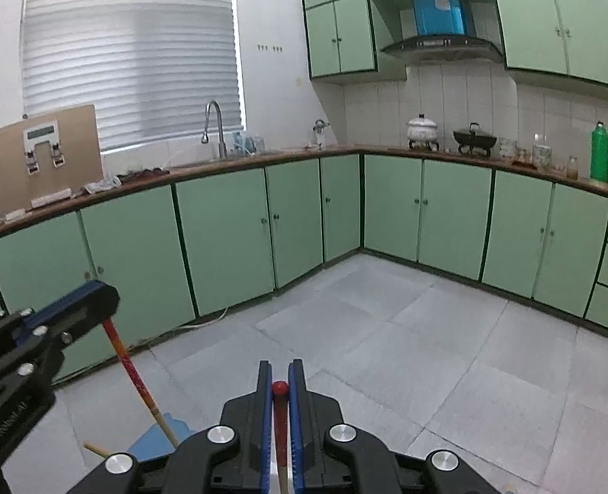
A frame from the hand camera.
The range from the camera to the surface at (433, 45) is one hundred sixty-nine centimetres.
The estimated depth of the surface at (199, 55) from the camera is one hundred eighty-one centimetres.
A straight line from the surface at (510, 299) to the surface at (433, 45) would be one hundred sixty-three centimetres long.
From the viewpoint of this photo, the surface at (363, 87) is two hundred sixty-five centimetres away.
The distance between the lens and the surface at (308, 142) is two hundred sixty-one centimetres.
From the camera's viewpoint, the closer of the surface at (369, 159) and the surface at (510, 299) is the surface at (510, 299).
